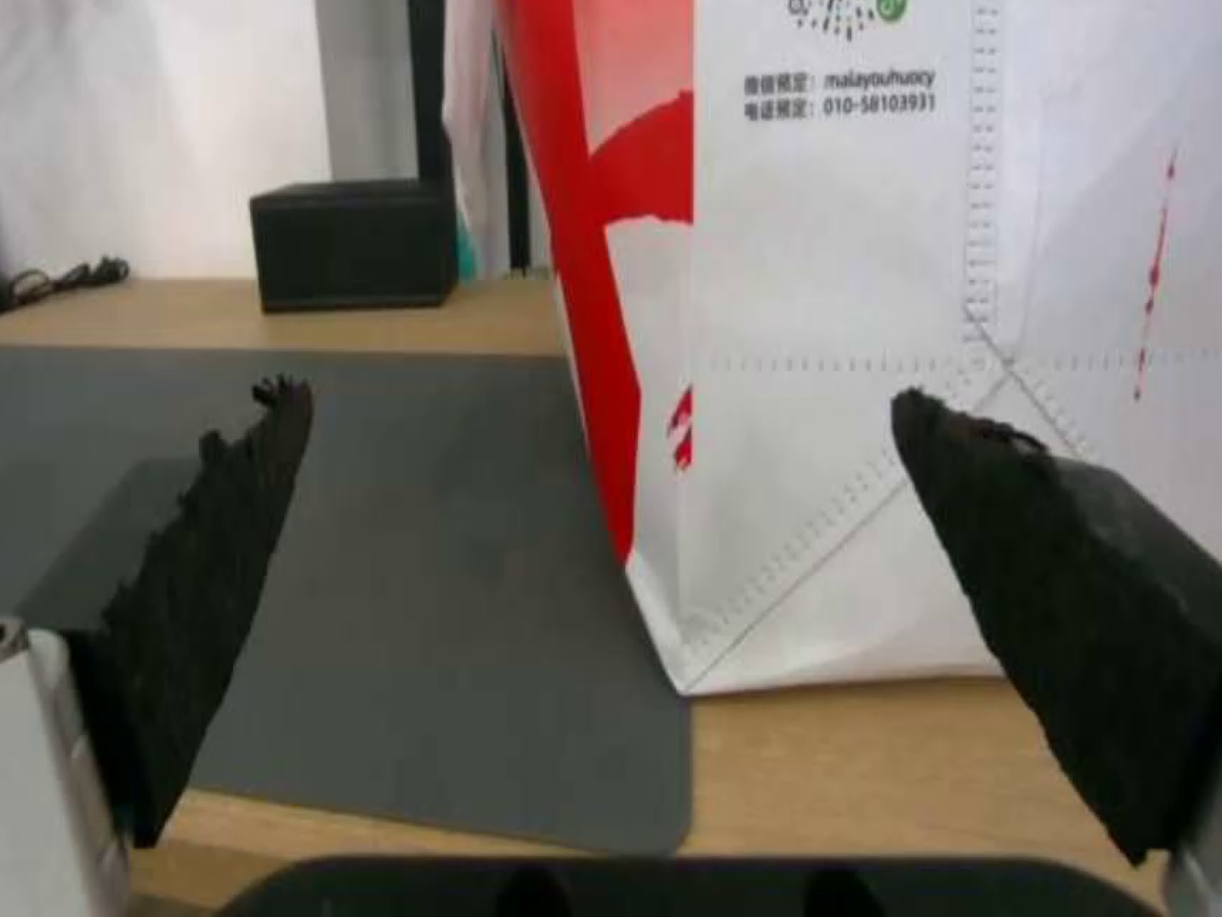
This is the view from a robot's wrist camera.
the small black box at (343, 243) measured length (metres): 0.208
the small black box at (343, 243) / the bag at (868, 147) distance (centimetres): 60.5
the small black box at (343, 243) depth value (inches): 28.6
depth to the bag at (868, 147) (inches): 8.4
